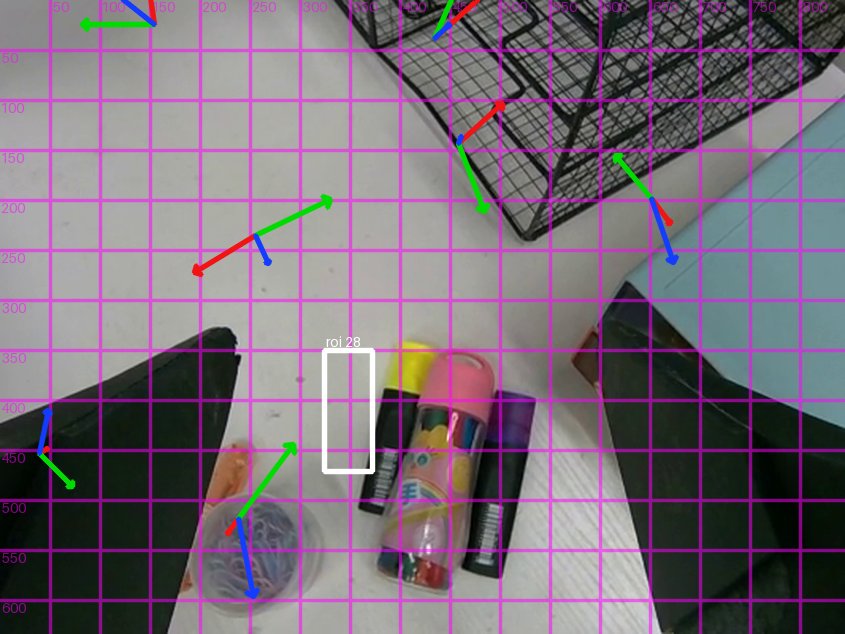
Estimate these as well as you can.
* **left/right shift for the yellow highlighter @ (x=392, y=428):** 2 cm to the left
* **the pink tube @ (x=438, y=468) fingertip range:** 22 cm
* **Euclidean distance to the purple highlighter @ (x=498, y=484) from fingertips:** 24 cm
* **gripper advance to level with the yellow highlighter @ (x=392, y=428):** 8 cm
